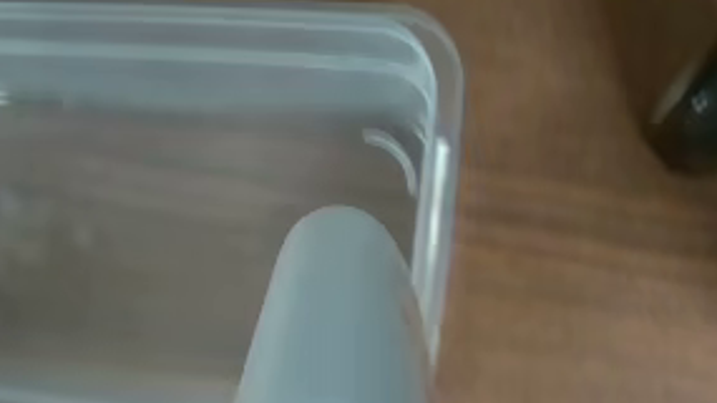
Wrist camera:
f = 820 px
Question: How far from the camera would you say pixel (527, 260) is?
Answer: about 32.0 centimetres

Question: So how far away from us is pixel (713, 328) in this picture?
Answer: about 30.6 centimetres

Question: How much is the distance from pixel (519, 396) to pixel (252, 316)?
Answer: about 11.1 centimetres

